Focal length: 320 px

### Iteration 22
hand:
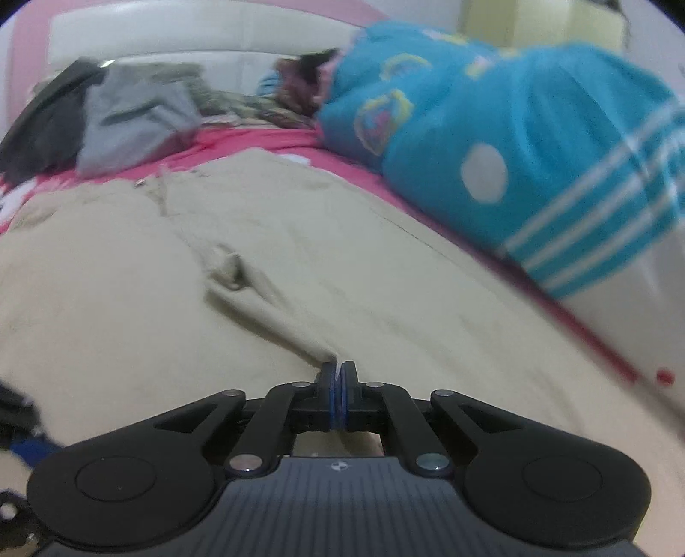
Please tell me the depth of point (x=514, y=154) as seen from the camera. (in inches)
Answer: 9.5 inches

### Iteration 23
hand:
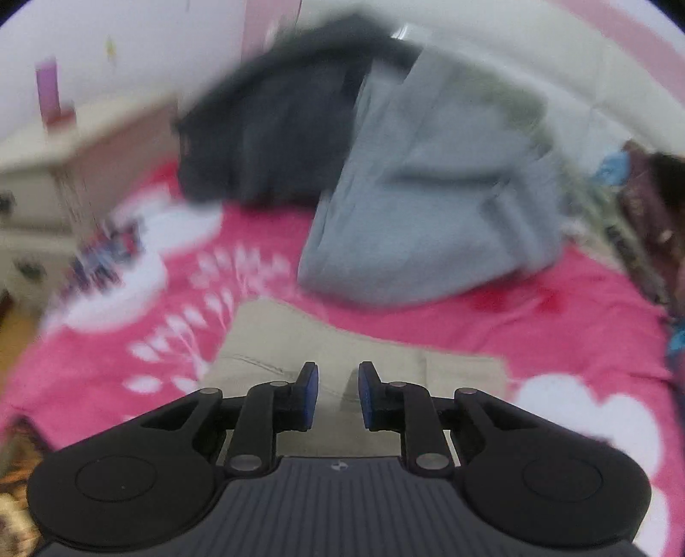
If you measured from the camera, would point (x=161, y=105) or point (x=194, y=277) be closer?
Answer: point (x=194, y=277)

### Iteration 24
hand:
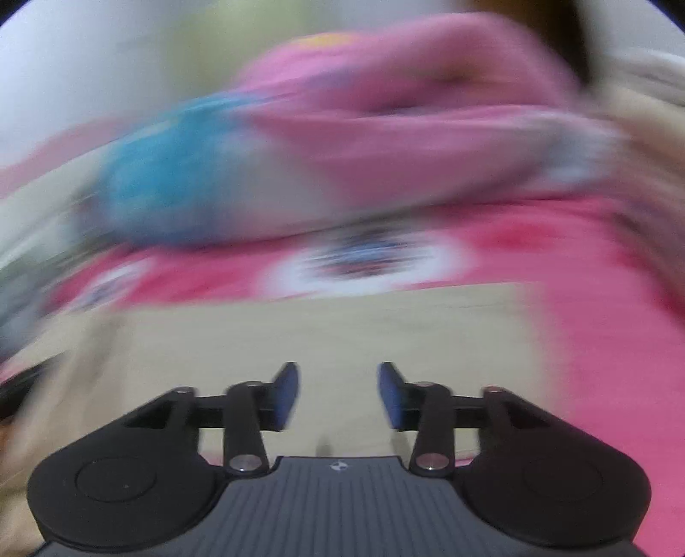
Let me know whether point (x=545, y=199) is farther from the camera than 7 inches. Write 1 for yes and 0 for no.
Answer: 1
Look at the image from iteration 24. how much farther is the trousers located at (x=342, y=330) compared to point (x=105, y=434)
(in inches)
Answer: 9.0 inches

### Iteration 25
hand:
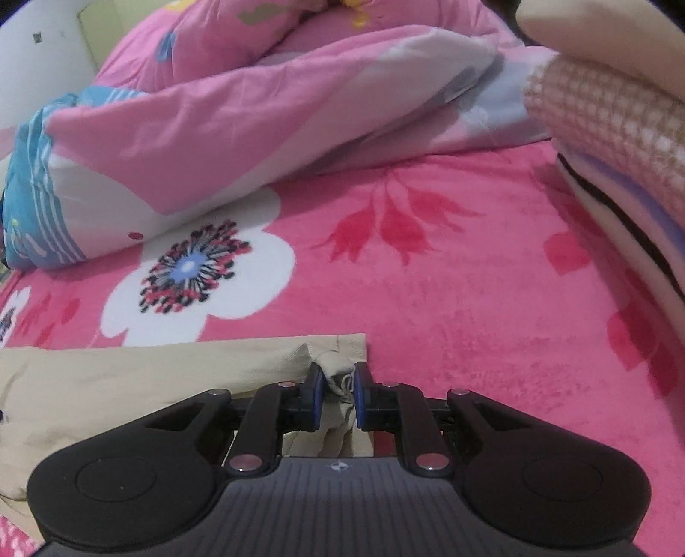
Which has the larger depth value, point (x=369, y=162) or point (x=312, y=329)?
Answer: point (x=369, y=162)

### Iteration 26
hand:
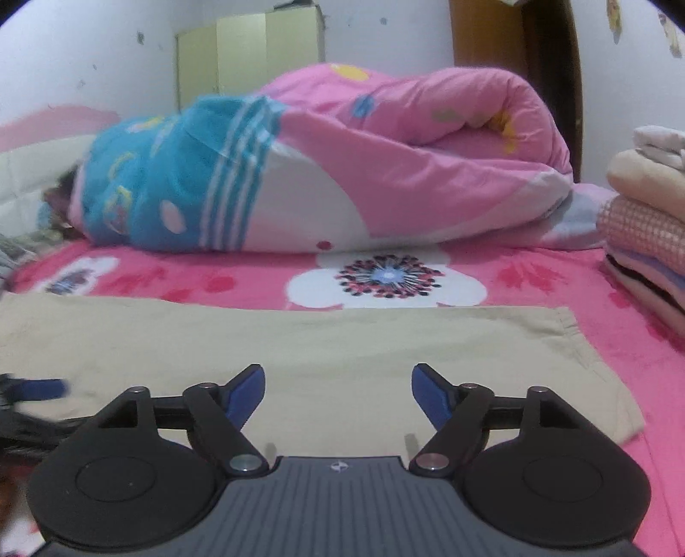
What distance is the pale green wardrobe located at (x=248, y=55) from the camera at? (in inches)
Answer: 67.5 inches
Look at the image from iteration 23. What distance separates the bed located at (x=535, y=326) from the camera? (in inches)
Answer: 9.9 inches
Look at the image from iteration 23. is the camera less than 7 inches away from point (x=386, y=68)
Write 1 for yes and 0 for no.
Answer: 0
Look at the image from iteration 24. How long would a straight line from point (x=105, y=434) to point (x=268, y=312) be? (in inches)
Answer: 11.2 inches
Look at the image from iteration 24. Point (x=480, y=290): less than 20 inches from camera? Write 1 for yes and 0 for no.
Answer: 1
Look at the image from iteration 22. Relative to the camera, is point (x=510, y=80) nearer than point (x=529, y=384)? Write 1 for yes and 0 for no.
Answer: 0
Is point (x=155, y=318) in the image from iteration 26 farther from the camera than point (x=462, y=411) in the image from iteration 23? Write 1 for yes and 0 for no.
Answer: 1
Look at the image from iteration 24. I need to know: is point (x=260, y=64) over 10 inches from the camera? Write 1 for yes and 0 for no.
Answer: 1
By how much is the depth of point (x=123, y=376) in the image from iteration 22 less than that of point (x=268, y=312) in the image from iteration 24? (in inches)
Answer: 7.5 inches
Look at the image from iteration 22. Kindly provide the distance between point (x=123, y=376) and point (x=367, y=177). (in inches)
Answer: 17.6 inches
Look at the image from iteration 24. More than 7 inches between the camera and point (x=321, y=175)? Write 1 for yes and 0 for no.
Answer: 1
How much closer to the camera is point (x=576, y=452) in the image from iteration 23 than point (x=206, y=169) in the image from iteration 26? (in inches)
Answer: 15.0 inches
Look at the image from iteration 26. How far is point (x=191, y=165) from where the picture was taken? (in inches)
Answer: 17.5 inches
